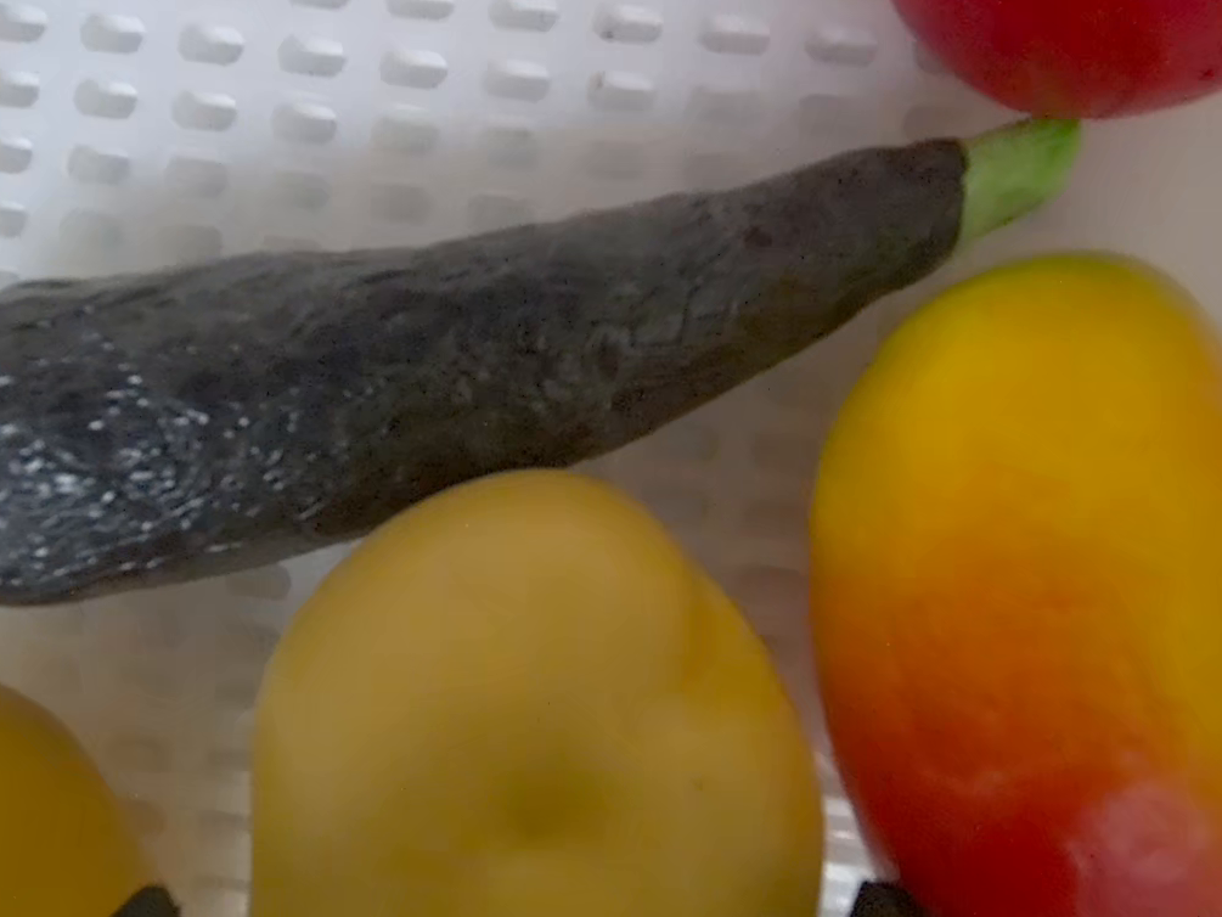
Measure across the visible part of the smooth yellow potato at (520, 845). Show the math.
Actual size ≈ 5.9 cm
Opposite edges: (253, 845), (822, 845)
Size in pixels = 822 - 253 = 569 px
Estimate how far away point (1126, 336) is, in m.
0.082
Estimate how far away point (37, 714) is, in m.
0.111
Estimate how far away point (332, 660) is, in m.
0.084
